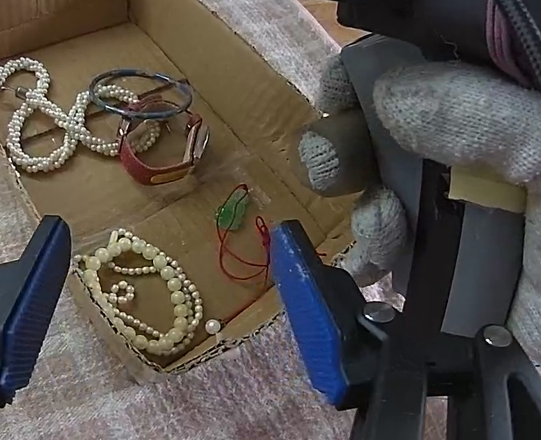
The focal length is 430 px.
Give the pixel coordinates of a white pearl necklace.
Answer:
(41, 122)

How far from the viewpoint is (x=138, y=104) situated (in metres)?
0.260

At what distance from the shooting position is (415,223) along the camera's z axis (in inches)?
5.26

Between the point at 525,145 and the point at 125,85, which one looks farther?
the point at 125,85

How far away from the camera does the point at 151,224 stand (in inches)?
9.86

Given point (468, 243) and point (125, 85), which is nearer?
point (468, 243)

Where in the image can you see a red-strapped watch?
[162,158]

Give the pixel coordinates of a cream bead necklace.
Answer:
[152, 297]

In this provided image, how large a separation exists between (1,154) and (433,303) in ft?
0.625

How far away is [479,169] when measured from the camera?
0.100 metres

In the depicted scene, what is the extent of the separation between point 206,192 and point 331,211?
0.085 m

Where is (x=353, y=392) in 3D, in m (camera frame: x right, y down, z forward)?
(0.017, 0.033, 0.077)

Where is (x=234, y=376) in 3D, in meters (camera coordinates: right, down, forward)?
(-0.016, 0.092, 0.240)

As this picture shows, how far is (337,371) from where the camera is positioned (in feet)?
0.263

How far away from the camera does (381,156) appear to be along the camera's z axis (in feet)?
0.434

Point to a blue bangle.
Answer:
[142,91]

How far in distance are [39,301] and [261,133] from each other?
0.772ft

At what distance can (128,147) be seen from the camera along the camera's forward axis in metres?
0.243

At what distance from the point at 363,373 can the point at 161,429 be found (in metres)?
0.171

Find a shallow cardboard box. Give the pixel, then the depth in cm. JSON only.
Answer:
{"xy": [257, 73], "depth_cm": 28.2}

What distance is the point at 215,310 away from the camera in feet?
0.799

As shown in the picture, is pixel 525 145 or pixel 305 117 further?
pixel 305 117
